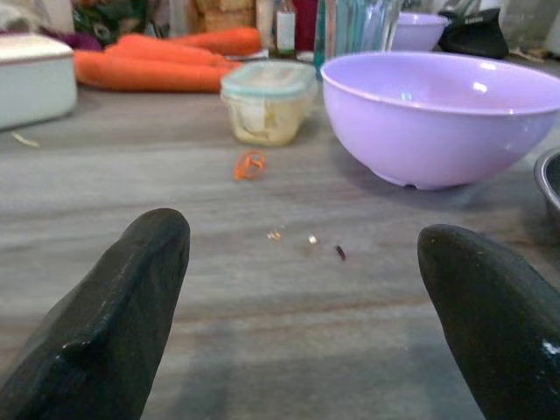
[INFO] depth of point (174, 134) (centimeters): 28.9
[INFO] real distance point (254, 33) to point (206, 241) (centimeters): 43.2
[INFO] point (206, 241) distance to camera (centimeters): 17.9
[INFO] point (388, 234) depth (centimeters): 18.7
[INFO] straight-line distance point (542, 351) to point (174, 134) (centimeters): 27.8
